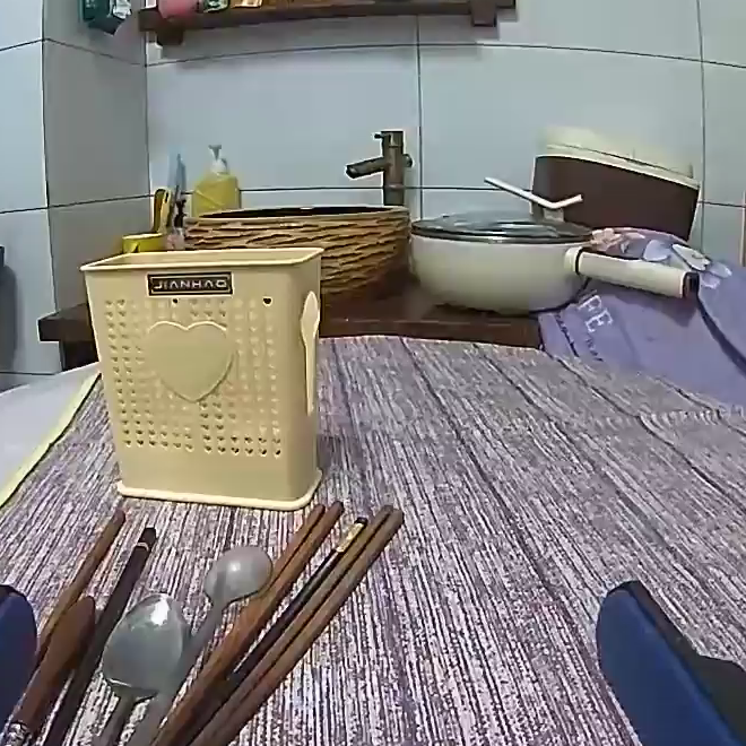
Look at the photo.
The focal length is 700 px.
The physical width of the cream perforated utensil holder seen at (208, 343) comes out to 13.7 centimetres.
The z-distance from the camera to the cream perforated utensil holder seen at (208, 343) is 40.9 centimetres.
